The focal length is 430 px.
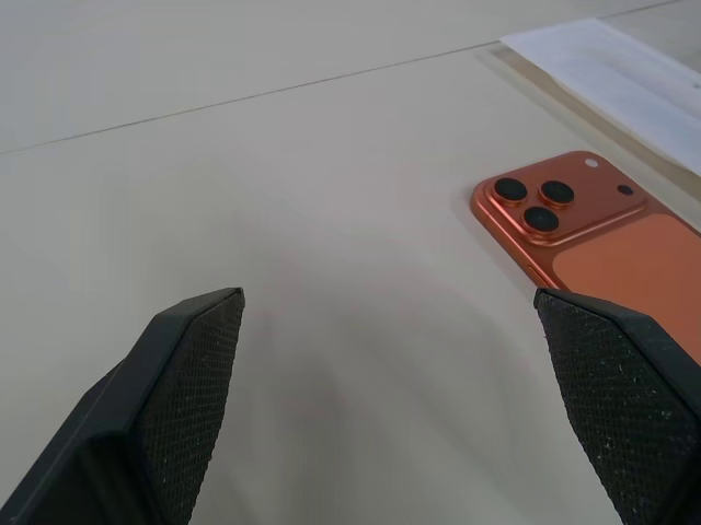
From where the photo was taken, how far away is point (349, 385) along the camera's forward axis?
0.392ft

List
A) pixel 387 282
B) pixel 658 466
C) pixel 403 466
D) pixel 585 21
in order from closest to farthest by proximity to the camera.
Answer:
pixel 658 466 → pixel 403 466 → pixel 387 282 → pixel 585 21

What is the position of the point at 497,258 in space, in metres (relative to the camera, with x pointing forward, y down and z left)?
(0.159, -0.002, -0.054)

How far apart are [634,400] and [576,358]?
0.049 feet

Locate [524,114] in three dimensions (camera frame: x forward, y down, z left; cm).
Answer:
(21.6, -7.6, -8.8)

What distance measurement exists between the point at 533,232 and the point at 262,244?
0.100 meters

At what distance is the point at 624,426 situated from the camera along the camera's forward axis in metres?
0.068

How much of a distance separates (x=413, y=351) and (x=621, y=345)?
65 mm

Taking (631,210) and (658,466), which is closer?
(658,466)

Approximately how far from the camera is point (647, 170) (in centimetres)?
19.7

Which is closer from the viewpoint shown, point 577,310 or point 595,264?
point 577,310

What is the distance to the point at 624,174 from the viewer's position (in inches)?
7.83

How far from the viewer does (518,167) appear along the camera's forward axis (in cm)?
19.0

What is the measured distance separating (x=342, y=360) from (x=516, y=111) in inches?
6.50

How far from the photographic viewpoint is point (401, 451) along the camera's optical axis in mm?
110

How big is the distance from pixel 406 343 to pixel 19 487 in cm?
9.7

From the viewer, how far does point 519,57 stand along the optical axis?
255 mm

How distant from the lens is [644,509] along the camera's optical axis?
0.209 feet

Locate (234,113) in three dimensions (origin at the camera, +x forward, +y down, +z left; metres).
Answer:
(0.194, -0.069, 0.052)

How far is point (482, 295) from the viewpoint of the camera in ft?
0.478

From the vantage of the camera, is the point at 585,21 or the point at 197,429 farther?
the point at 585,21

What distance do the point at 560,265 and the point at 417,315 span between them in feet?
0.196

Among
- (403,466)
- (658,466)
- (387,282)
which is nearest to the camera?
(658,466)
